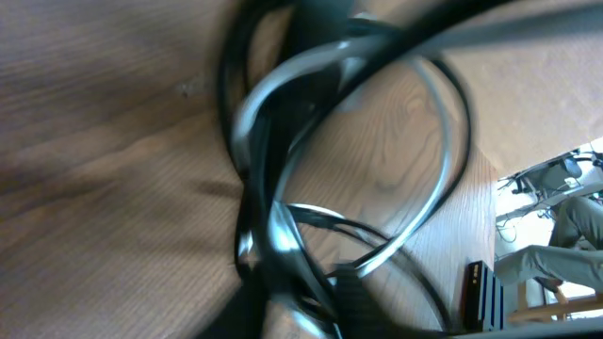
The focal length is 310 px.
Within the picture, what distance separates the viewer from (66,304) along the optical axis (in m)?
0.18

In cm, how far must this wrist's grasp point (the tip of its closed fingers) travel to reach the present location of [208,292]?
16.3

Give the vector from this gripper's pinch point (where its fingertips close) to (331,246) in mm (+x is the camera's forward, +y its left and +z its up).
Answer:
(225, -29, -46)

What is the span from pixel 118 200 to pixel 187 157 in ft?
0.21

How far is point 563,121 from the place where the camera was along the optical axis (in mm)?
618

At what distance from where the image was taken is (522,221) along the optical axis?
9.173ft

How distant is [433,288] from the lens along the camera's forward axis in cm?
39.3

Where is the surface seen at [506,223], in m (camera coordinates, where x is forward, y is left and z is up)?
(2.537, -1.692, -0.450)

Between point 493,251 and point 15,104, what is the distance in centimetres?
65.5

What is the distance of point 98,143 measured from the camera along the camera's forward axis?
0.23 metres

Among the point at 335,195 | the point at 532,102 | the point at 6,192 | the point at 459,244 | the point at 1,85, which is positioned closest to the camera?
the point at 6,192

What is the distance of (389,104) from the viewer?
21.42 inches

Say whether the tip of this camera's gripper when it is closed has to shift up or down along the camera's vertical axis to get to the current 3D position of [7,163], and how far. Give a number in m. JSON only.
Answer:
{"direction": "up", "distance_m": 0.038}

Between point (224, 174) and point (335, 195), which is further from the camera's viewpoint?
point (335, 195)

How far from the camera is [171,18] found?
0.33 meters

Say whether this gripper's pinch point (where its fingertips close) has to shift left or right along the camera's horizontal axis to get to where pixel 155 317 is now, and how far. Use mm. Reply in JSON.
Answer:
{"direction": "left", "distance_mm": 98}

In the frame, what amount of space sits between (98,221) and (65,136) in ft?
0.22

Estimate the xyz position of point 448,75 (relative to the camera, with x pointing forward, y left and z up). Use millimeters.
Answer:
(675, -319, 209)

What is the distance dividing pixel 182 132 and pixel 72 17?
0.435 ft

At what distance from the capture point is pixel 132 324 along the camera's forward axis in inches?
7.62

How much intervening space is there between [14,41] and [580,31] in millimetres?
786

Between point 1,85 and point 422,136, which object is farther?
point 422,136

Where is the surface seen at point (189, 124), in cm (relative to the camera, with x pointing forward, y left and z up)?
(28.3, 10.6, 4.2)

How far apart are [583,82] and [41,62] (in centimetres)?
80.8

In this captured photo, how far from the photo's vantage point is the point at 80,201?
20.6cm

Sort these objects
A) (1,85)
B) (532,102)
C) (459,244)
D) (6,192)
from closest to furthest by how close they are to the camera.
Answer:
(6,192)
(1,85)
(459,244)
(532,102)

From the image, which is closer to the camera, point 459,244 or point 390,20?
point 459,244
